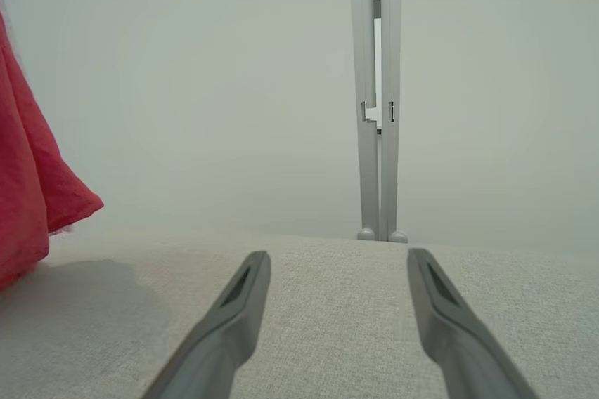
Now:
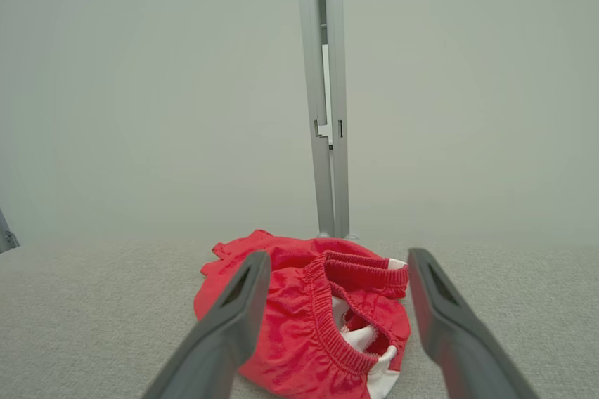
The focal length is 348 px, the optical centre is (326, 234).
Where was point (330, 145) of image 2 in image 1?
[379, 130]
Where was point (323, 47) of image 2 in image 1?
[376, 20]
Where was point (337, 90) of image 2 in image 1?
[389, 67]
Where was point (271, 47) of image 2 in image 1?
[316, 18]
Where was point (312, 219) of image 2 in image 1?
[355, 214]
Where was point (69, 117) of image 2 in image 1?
[104, 99]
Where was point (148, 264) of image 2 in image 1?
[171, 266]
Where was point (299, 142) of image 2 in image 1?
[343, 128]
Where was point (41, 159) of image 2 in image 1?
[78, 142]
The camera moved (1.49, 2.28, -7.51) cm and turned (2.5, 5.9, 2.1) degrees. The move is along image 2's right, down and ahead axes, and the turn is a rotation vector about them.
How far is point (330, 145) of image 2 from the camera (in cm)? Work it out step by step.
In image 1: (379, 130)
Lens distortion: small
Without the rotation = (379, 130) rotated by (-2.5, -5.9, -2.1) degrees = (339, 146)
Shift in x = 339 - 330 = 9 px, too small to triangulate
Depth ≈ 75.3 cm
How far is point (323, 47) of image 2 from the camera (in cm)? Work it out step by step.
In image 1: (376, 20)
Lens distortion: small
Without the rotation = (376, 20) rotated by (-2.5, -5.9, -2.1) degrees = (332, 41)
Shift in x = 332 - 323 = 9 px, too small to triangulate
Depth ≈ 67.8 cm
